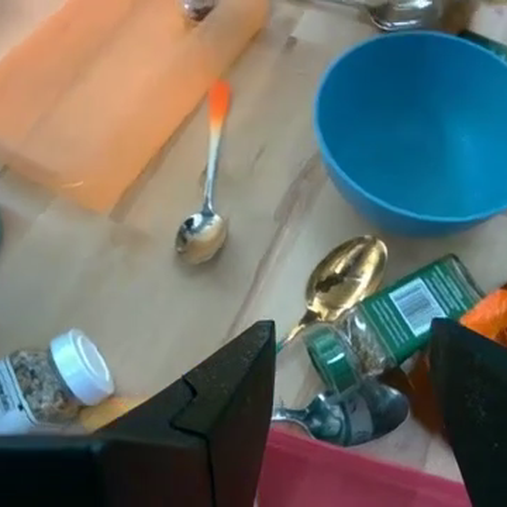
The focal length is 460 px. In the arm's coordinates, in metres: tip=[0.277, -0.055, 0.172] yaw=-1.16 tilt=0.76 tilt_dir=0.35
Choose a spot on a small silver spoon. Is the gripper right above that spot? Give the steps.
Small silver spoon: pixel (347, 421)
Spot straight below the gripper: (314, 408)
Offset right in the image: about 0.019 m
Offset up in the image: about -0.008 m
Image right, in the arm's axes = (cos(yaw), sin(yaw)) = (cos(-1.16), sin(-1.16)) = (0.399, -0.917)
Image up, in the arm's axes = (-sin(yaw), cos(yaw)) = (0.917, 0.399)
Move = offset right * image right + offset up * image up = 0.019 * (0.399, -0.917) + (-0.008) * (0.917, 0.399) = (0.000, -0.021) m
Target = tip + move = (0.277, -0.055) + (0.000, -0.021) = (0.277, -0.076) m
Distance to move = sqrt(0.000^2 + (-0.021)^2) = 0.021 m
Lined up (within 0.02 m)? 0.021 >= 0.02, so no
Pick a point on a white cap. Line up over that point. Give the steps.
White cap: pixel (78, 359)
Spot straight below the gripper: (314, 408)
Offset right in the image: about -0.131 m
Offset up in the image: about 0.021 m
Image right, in the arm's axes = (cos(yaw), sin(yaw)) = (cos(-1.16), sin(-1.16)) = (0.399, -0.917)
Image up, in the arm's axes = (-sin(yaw), cos(yaw)) = (0.917, 0.399)
Move = offset right * image right + offset up * image up = -0.131 * (0.399, -0.917) + 0.021 * (0.917, 0.399) = (-0.033, 0.129) m
Target = tip + move = (0.277, -0.055) + (-0.033, 0.129) = (0.244, 0.074) m
Distance to move = sqrt((-0.033)^2 + 0.129^2) = 0.133 m
Lined up before moving (within 0.02 m)? 0.133 >= 0.02, so no
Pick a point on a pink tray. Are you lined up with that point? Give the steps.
Pink tray: pixel (316, 473)
Spot straight below the gripper: (314, 408)
Offset right in the image: about 0.001 m
Offset up in the image: about -0.037 m
Image right, in the arm's axes = (cos(yaw), sin(yaw)) = (cos(-1.16), sin(-1.16)) = (0.399, -0.917)
Image up, in the arm's axes = (-sin(yaw), cos(yaw)) = (0.917, 0.399)
Move = offset right * image right + offset up * image up = 0.001 * (0.399, -0.917) + (-0.037) * (0.917, 0.399) = (-0.034, -0.016) m
Target = tip + move = (0.277, -0.055) + (-0.034, -0.016) = (0.243, -0.071) m
Distance to move = sqrt((-0.034)^2 + (-0.016)^2) = 0.038 m
Lined up (within 0.02 m)? 0.038 >= 0.02, so no
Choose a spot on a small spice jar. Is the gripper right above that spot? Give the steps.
Small spice jar: pixel (28, 393)
Spot straight below the gripper: (314, 408)
Offset right in the image: about -0.153 m
Offset up in the image: about 0.002 m
Image right, in the arm's axes = (cos(yaw), sin(yaw)) = (cos(-1.16), sin(-1.16)) = (0.399, -0.917)
Image up, in the arm's axes = (-sin(yaw), cos(yaw)) = (0.917, 0.399)
Move = offset right * image right + offset up * image up = -0.153 * (0.399, -0.917) + 0.002 * (0.917, 0.399) = (-0.059, 0.141) m
Target = tip + move = (0.277, -0.055) + (-0.059, 0.141) = (0.218, 0.086) m
Distance to move = sqrt((-0.059)^2 + 0.141^2) = 0.153 m
Lined up (within 0.02 m)? 0.153 >= 0.02, so no
